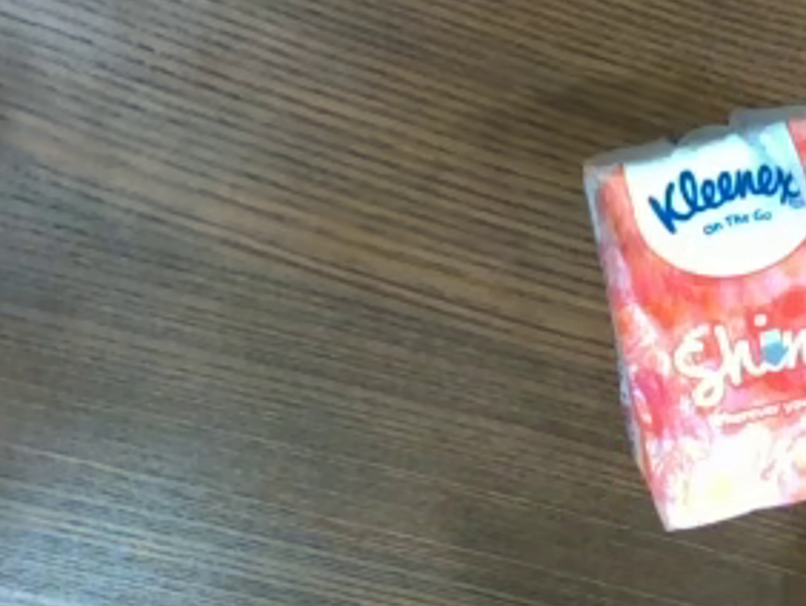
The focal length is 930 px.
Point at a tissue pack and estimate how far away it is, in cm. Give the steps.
Position in the image: (750, 315)
Edge pixels: (704, 130), (790, 500)
Apparent span = sqrt((790 - 704)^2 + (500 - 130)^2) = 380 px
Physical span ≈ 7.4 cm
Distance from the camera = focal length * physical span / apparent span = 930 * 7.4 / 380 = 18.1 cm
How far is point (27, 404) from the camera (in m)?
0.210
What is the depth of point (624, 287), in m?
0.179
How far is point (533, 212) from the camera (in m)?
0.204
